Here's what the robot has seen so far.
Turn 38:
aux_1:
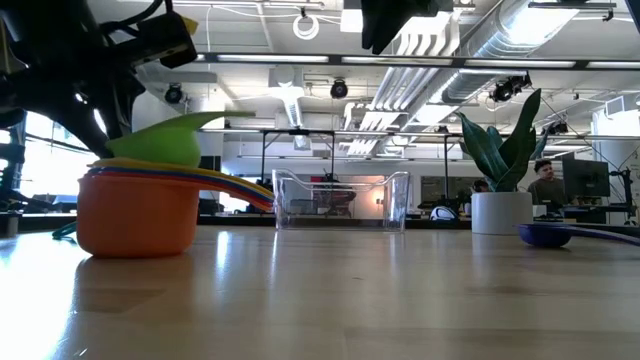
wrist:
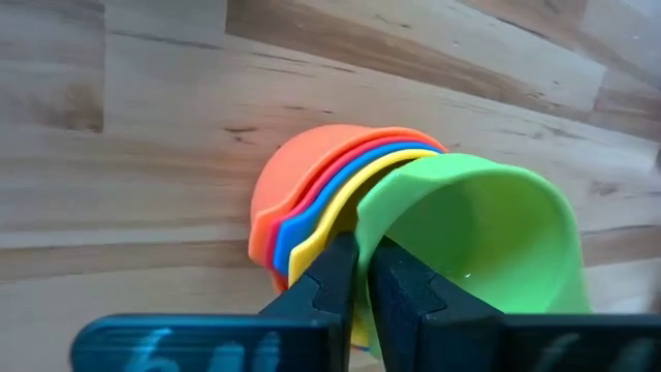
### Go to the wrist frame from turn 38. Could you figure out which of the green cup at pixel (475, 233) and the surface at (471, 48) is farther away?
surface at (471, 48)

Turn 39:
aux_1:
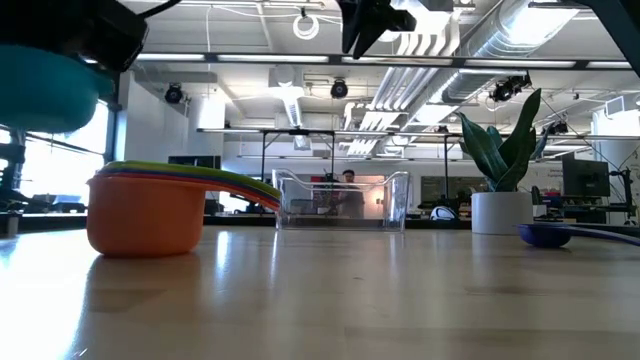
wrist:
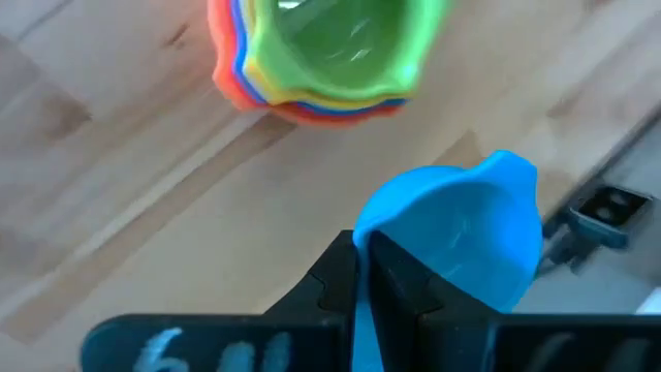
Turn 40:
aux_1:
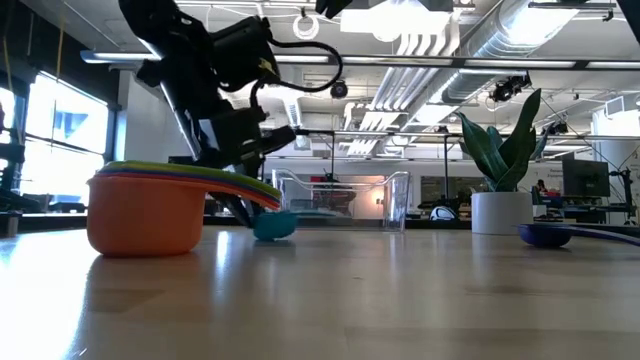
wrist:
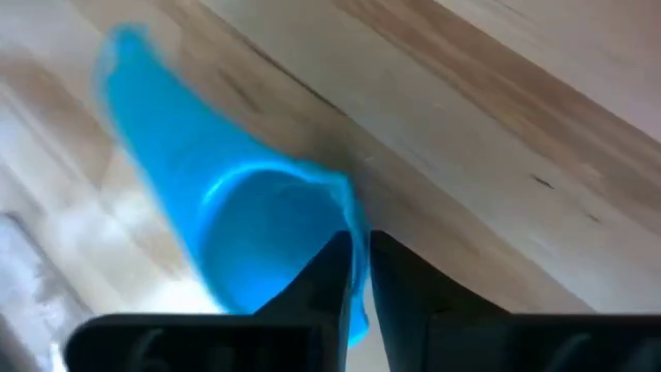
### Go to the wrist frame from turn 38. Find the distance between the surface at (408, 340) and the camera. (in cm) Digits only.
6.6

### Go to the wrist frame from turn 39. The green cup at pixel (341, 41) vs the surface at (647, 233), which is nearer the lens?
green cup at pixel (341, 41)

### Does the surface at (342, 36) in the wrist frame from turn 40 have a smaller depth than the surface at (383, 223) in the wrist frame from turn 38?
no

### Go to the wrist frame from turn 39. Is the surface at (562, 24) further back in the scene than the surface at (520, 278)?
yes

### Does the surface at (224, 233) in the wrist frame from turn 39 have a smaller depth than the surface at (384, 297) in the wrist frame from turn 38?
no

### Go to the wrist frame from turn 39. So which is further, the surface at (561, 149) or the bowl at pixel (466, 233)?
surface at (561, 149)

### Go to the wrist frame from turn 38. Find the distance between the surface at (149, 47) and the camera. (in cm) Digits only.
12.2

